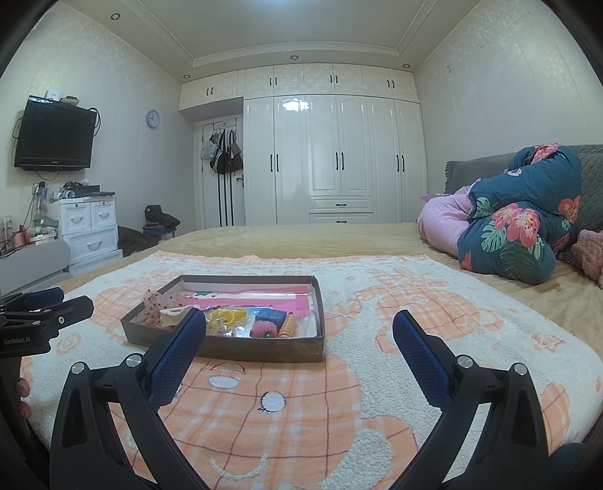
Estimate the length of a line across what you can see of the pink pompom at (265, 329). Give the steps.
Real size ≈ 3.5 cm
Edge pixels: (251, 329), (278, 329)
Apparent size = 278 - 251 = 27 px
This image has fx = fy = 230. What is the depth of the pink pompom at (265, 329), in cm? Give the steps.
Distance from the camera = focal length * real size / apparent size = 230 * 3.5 / 27 = 29.8 cm
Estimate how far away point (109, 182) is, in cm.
156.5
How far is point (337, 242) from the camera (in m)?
1.044
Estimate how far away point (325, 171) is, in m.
2.709
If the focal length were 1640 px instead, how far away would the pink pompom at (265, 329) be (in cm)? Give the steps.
Distance from the camera = focal length * real size / apparent size = 1640 * 3.5 / 27 = 212.6 cm
